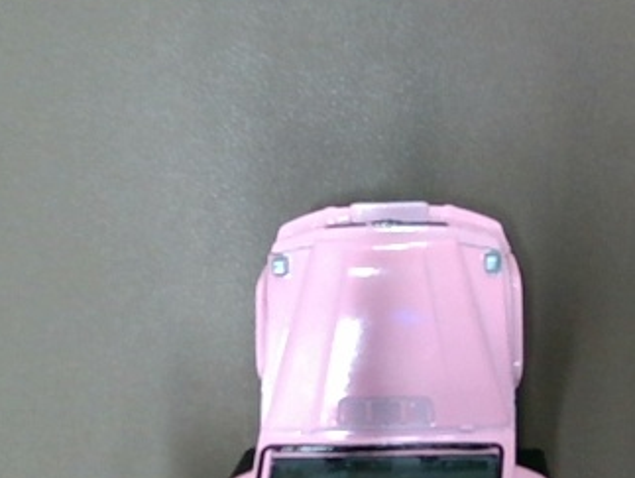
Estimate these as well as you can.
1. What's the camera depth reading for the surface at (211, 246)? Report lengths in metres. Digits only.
0.175
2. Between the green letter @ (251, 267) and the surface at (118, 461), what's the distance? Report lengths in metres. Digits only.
Not in view
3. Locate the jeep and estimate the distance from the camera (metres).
(388, 358), 0.137 m
